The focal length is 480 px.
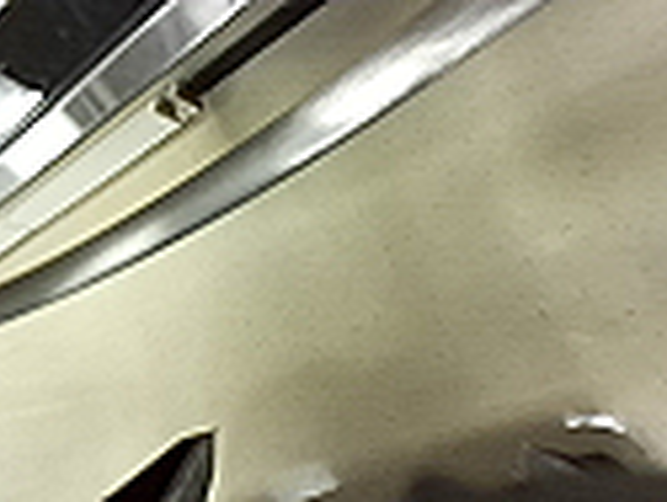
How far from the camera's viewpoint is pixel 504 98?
2.381 ft

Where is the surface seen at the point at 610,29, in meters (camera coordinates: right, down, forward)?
(0.369, -0.297, 0.678)

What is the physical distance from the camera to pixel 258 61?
0.913 metres

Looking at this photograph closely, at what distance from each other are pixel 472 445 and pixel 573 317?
0.743 feet

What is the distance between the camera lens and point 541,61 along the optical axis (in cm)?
71.0

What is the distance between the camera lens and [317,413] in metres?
0.803

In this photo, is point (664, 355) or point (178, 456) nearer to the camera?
point (178, 456)

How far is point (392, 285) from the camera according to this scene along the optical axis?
0.772m

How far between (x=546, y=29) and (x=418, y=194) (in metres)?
0.288

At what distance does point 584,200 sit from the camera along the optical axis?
2.219ft

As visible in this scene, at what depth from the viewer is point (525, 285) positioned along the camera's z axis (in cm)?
69.8

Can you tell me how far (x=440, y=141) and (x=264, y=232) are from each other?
0.340m

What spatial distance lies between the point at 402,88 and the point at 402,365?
1.971ft

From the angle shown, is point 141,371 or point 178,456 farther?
point 141,371

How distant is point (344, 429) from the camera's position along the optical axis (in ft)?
2.563

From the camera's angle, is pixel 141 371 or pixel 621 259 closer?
pixel 621 259

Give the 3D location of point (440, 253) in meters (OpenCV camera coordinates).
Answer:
(0.160, 0.004, 0.747)

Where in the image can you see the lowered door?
(18,125)
